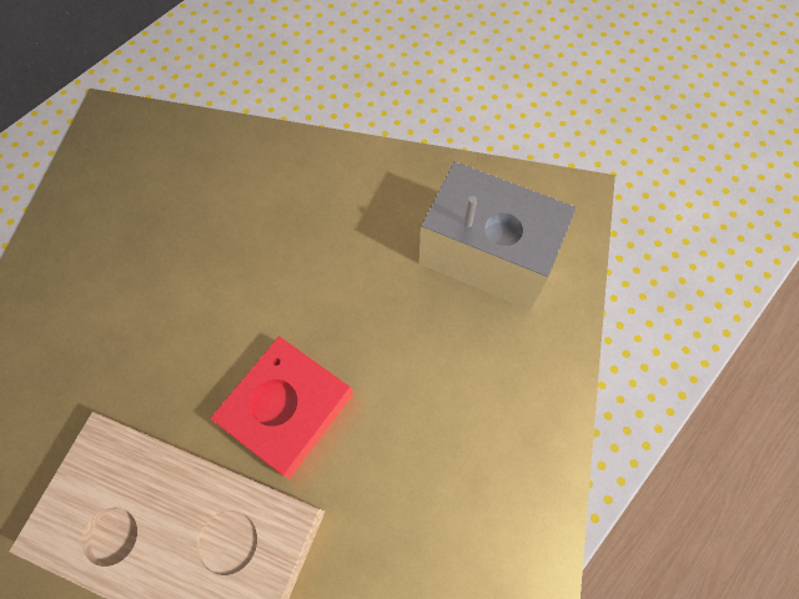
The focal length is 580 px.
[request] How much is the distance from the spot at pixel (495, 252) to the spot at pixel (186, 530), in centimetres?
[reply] Around 24.2 centimetres.
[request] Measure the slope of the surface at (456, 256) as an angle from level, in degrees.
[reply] Around 90 degrees.
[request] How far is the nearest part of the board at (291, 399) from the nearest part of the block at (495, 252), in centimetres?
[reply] Around 10.3 centimetres.
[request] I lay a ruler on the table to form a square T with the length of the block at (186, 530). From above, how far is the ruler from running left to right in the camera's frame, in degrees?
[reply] Around 67 degrees.
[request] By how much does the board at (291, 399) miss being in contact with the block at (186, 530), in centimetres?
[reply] Around 0.9 centimetres.
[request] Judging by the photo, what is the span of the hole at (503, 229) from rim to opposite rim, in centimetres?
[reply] Around 2.4 centimetres.
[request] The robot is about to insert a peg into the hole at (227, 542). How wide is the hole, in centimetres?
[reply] Around 3.4 centimetres.
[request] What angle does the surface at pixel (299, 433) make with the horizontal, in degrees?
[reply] Around 0 degrees.
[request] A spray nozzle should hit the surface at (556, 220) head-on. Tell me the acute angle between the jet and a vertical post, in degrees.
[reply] Around 0 degrees.
